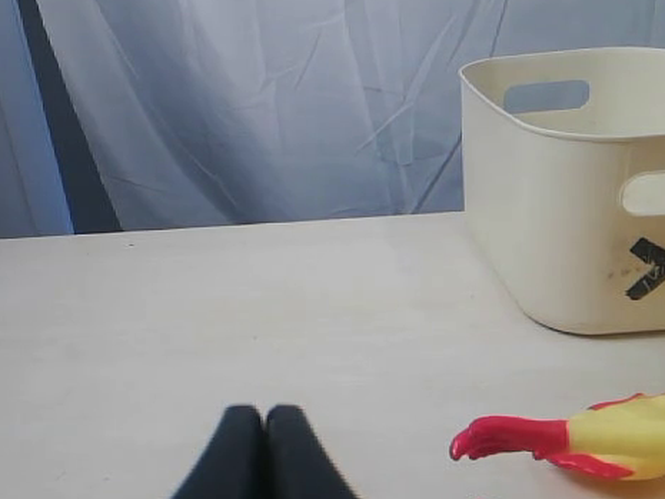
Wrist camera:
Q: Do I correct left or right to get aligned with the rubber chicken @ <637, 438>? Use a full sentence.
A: To center on the rubber chicken @ <637, 438>, the arm must translate right.
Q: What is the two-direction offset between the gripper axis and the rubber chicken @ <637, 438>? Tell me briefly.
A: You'd move 188 mm right and 135 mm down.
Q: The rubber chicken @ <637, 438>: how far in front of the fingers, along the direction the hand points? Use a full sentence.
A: The fingertips would draw even with the rubber chicken @ <637, 438> after a forward move of 205 mm.
